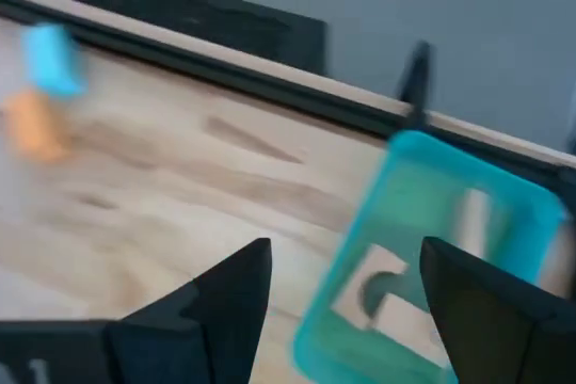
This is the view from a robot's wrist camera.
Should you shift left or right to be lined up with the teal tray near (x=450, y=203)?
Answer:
right
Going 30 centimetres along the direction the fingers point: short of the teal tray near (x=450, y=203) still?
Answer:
no
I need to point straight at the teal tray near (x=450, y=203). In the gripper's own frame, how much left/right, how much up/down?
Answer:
11.1 centimetres to the right; 5.9 centimetres down
